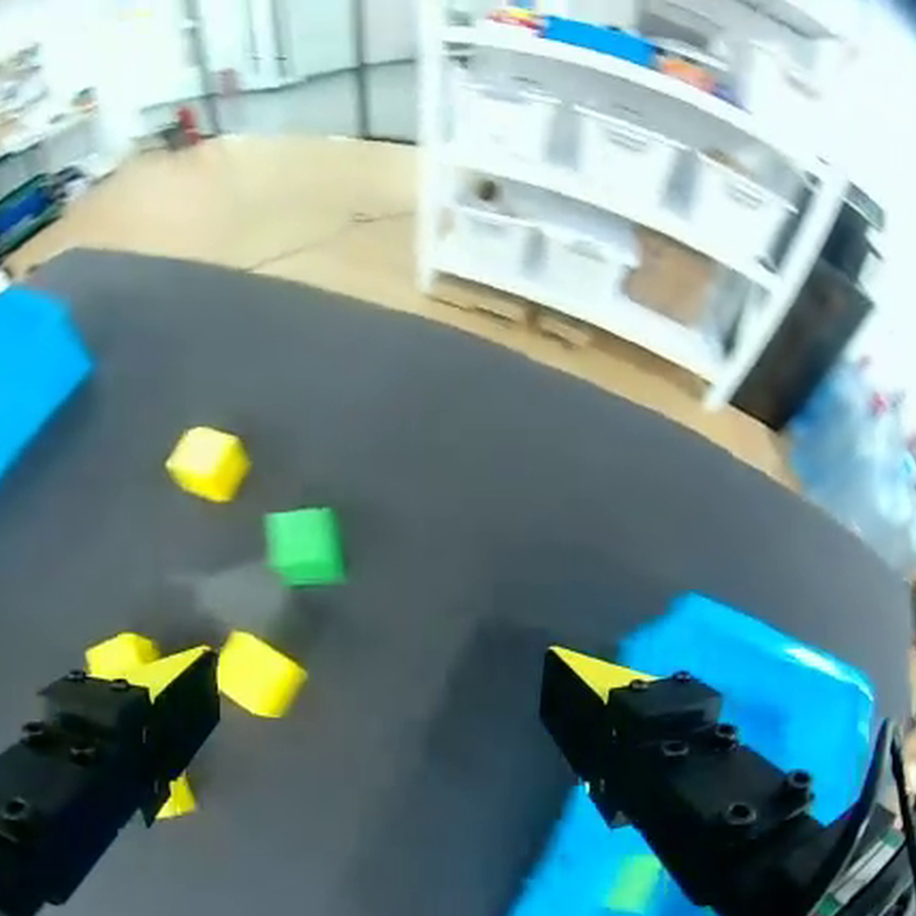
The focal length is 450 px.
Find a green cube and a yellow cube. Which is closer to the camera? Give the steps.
Green cube: at (304, 534), depth ≈ 22.1 cm
Yellow cube: at (208, 464), depth ≈ 24.4 cm
Comparison: 22.1 < 24.4
Closer: green cube
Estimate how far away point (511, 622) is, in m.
0.228
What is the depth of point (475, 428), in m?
0.291
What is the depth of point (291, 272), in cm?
155.4
